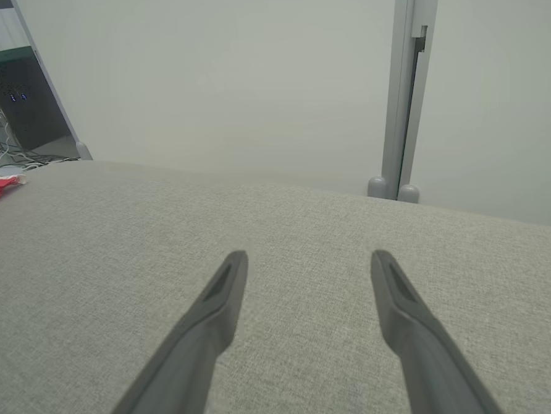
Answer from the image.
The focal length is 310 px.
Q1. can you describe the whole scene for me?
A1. two grey gripper fingers reach in from the bottom over a wide, speckled beige surface that's mostly empty. behind it are plain pale panels with a grey metal upright between them. at the far left there's a dark object, some tangled cables and a bit of something red.

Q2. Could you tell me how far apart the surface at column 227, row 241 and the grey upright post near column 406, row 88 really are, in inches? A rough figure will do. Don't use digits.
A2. seventeen inches

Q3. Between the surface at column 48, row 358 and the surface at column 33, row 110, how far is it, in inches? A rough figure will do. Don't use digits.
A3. eighty-nine inches

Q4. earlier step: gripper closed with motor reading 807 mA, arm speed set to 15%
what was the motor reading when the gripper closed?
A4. 807 mA

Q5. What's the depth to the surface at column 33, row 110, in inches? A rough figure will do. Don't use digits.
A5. seventy-six inches

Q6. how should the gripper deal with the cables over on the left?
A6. move slowly around them and avoid snagging or pulling on them.

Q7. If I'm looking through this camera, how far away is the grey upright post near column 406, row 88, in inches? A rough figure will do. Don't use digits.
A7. twenty-one inches

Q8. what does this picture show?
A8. a gripper's two grey fingers over a mostly bare, beige fabric-like surface, with pale panels and a metal post behind it.

